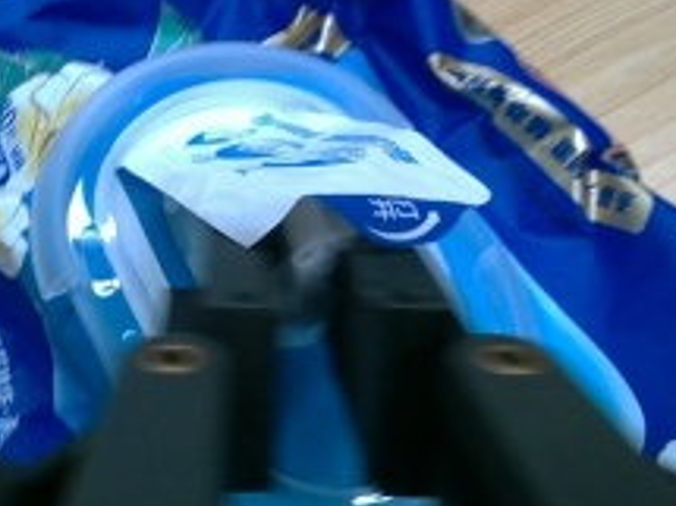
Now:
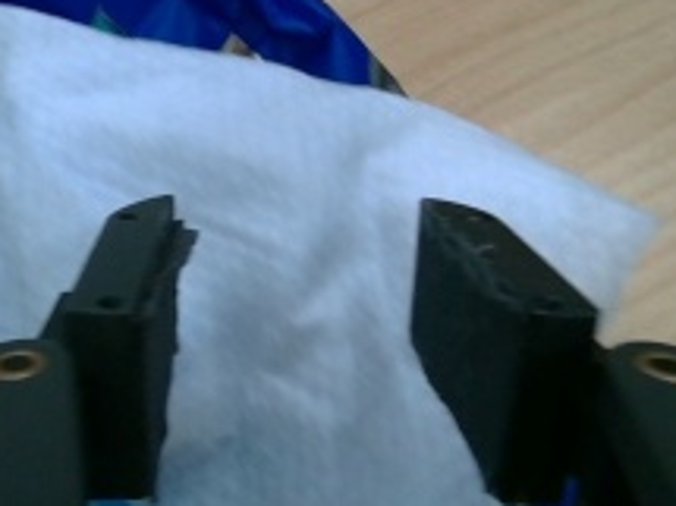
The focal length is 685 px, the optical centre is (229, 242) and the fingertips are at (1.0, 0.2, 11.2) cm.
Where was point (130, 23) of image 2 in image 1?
[197, 10]
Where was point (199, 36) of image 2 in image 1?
[268, 12]
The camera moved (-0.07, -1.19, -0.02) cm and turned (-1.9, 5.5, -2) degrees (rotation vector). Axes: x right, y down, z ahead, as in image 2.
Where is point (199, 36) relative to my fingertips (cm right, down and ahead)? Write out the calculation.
In image 1: (268, 12)
Lens distortion: small
Without the rotation = (268, 12) rotated by (1.9, -5.5, 2) degrees = (211, -13)
Parallax in y = -13 - 36 = -49 px
Pixels from centre = -13 - 242 = -255 px
Depth = (focal length * move down - pixels from centre * move ahead) / parallax = (685 * (-1.19) - (-255) * (-0.02)) / (-49) = (-815.15 - 5.1) / (-49) = -820.25 / (-49) = 16.7 cm
Right of the camera = (x - centre x) * depth / focal length = (199 - 229) * 16.7 / 685 = -0.7 cm
Down from the camera = (y - centre y) * depth / focal length = (36 - 242) * 16.7 / 685 = -5.0 cm
From the fingertips = (right, down, depth) - fingertips = (-0.7, -5.0, 16.7) - (1.0, 0.2, 11.2) = (-1.7, -5.2, 5.5) cm
Between the fingers? no
